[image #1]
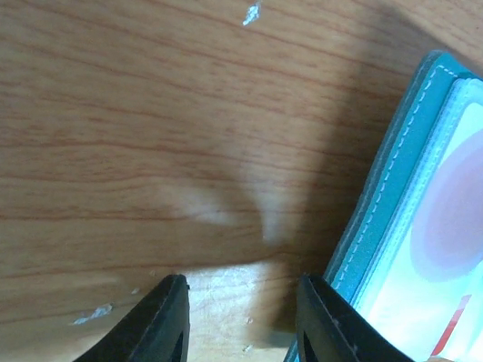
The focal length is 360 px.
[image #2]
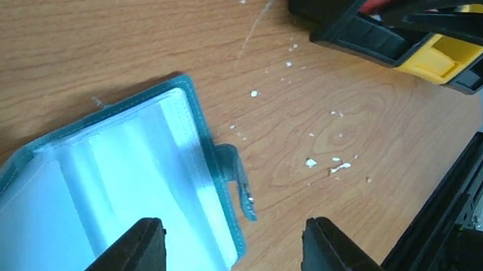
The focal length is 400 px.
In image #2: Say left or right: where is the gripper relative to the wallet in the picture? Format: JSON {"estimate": "right"}
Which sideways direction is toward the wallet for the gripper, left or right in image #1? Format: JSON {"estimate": "right"}
